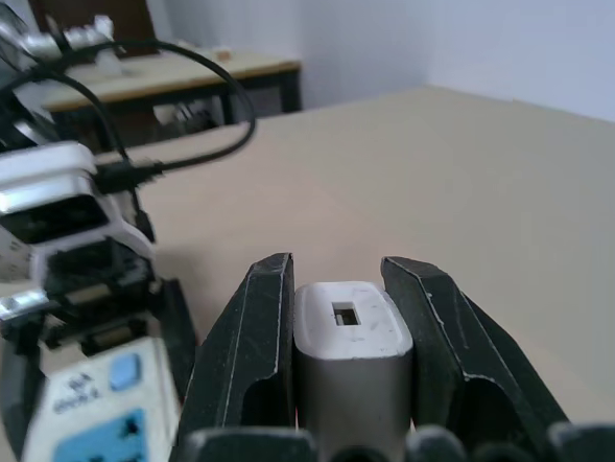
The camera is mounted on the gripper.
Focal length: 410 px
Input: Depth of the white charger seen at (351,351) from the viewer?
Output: 2.9 inches
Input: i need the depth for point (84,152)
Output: 7.5 inches
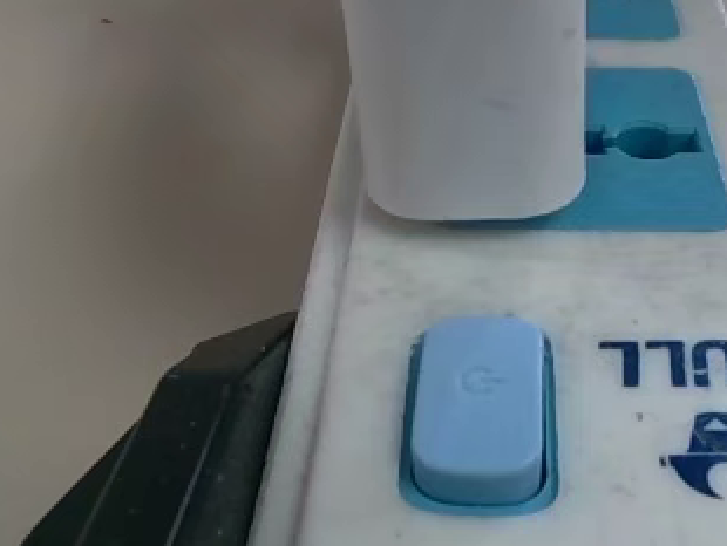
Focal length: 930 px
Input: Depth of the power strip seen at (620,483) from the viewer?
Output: 2.9 inches
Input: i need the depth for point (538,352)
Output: 3.2 inches
